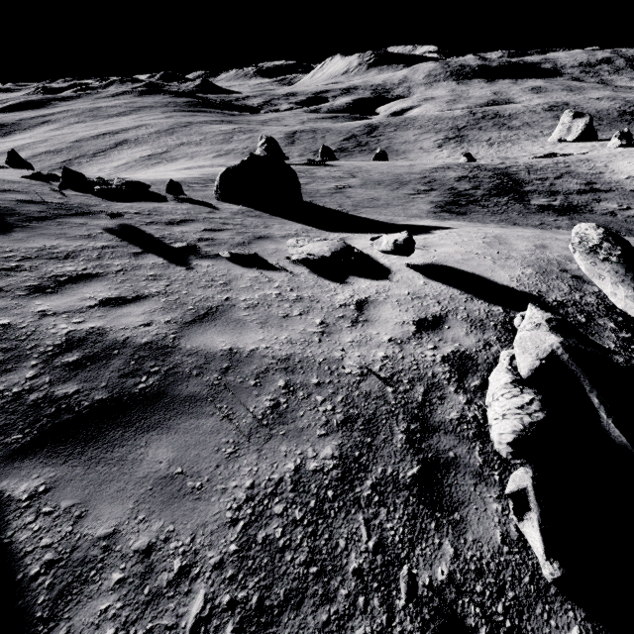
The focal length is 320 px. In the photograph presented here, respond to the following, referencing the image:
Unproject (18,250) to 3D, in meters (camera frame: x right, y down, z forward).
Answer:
(-4.89, -1.09, 5.19)

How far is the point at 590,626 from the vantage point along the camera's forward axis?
6.05 feet

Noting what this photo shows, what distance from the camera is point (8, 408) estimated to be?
2670mm

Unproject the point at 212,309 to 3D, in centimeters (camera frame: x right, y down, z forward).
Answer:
(-141, -10, 428)

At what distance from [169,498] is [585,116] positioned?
242 feet

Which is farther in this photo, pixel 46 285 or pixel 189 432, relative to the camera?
pixel 46 285

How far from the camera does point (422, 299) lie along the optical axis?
504cm

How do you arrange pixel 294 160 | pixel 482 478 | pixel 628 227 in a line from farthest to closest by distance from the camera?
pixel 294 160 > pixel 628 227 > pixel 482 478

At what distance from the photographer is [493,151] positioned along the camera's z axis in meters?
52.5

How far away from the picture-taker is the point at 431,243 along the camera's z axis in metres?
7.94

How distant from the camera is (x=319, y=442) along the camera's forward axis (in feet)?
9.04

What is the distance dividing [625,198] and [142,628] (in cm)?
2721

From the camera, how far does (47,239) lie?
578cm

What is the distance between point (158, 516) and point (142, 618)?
1.73ft

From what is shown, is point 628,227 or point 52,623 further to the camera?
point 628,227

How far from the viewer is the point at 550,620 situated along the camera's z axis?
186cm

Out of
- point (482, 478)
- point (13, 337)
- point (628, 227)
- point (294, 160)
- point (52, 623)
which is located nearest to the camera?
point (52, 623)

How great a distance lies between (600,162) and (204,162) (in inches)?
1999

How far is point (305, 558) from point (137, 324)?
9.90 ft

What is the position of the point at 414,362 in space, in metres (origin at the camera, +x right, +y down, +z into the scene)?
(1.12, 0.52, 3.62)

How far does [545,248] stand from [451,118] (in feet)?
290

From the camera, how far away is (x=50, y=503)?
2164mm

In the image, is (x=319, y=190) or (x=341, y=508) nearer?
(x=341, y=508)
